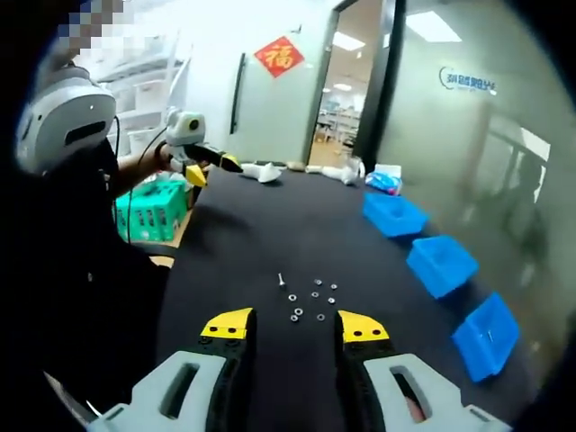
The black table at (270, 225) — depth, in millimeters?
369 mm
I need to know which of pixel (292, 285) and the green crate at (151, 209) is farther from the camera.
the green crate at (151, 209)
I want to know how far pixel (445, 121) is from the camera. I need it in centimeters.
43.2 cm
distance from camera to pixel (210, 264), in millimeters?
258 mm
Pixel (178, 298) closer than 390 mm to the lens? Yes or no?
yes
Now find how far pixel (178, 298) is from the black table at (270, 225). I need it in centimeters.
21.9 cm
